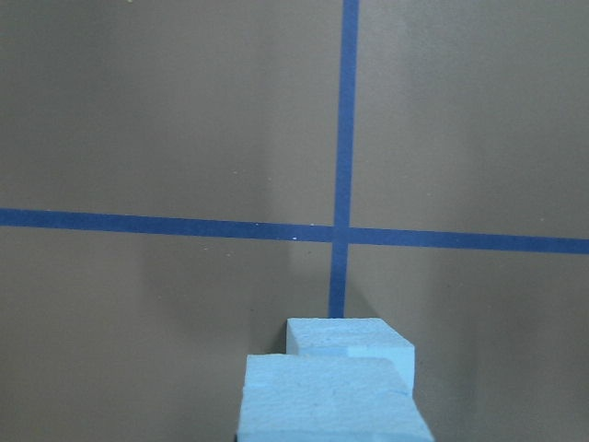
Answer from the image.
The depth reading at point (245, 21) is 25.3cm.
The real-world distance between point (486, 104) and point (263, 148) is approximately 14.4cm.
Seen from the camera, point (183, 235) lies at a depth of 25.3cm.
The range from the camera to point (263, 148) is 25.6cm.
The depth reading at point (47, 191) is 24.4cm.
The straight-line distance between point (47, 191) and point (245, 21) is 15.1cm.
